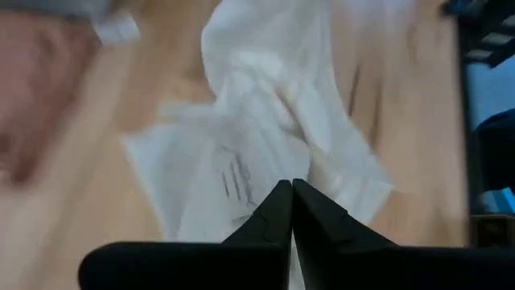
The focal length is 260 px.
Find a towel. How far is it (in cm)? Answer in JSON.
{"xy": [269, 174], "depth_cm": 28.2}
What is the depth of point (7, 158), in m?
0.27
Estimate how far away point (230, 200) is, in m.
0.27
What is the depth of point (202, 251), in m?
0.04
